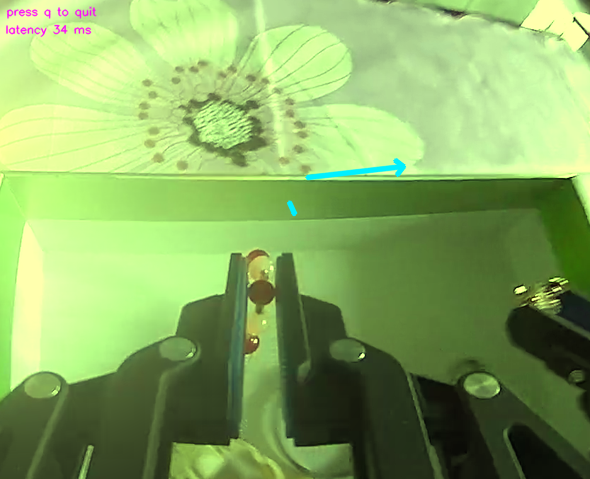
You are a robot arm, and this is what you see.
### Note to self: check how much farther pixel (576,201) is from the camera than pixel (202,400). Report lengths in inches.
roughly 5.2 inches

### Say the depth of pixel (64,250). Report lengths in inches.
roughly 7.1 inches

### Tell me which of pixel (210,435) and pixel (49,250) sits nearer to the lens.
pixel (210,435)

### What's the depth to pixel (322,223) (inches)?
roughly 7.5 inches

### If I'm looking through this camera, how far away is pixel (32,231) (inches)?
roughly 6.2 inches

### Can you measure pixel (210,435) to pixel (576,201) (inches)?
roughly 8.7 inches

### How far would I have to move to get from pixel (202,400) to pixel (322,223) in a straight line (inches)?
roughly 5.0 inches

